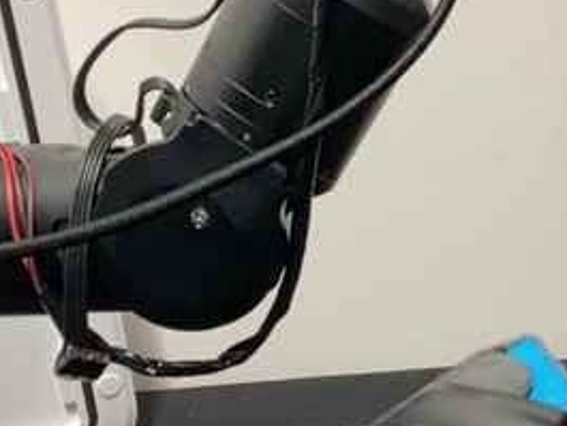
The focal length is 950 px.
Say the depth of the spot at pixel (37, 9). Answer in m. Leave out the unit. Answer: 0.60
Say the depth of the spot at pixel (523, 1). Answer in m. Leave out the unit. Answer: 0.67
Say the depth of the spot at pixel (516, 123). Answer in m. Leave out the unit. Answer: 0.69
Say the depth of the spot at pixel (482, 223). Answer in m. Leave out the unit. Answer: 0.72
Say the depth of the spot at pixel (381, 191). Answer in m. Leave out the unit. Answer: 0.72
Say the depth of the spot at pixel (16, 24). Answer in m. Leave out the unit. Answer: 0.60
